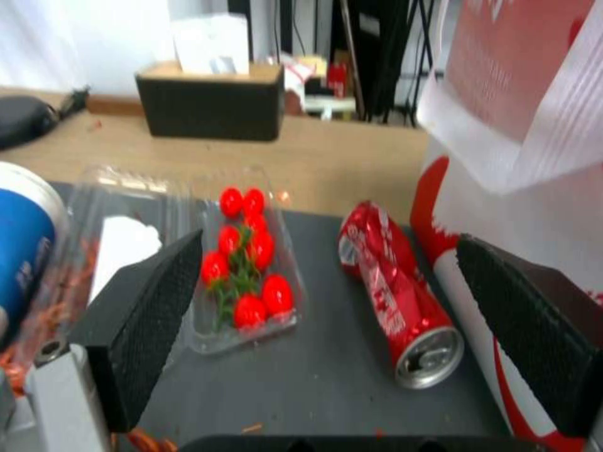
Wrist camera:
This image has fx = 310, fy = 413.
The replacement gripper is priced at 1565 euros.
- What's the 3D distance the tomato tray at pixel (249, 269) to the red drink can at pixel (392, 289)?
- 14 cm
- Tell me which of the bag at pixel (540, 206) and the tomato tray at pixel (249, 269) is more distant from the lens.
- The tomato tray
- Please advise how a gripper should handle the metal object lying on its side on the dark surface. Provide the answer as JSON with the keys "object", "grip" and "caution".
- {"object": "dented red can", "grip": "close the jaws gently across the body of the can", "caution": "the can is already crumpled, so excessive force may deform it further, and it may roll or leak"}
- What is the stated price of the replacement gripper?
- The replacement gripper is priced at 1565 euros.
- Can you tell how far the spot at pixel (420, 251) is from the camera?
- 34 cm
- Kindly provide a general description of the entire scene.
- The photograph shows a table with a dark grey surface in front of a light wooden area, viewed between two black gripper fingers. Small red tomatoes in a clear plastic container, a dented red can, part of a blue cylindrical object and red-and-white packaging are in view. A black box and assorted blurred items appear in the background.
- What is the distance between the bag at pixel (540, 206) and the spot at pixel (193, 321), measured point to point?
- 25 cm
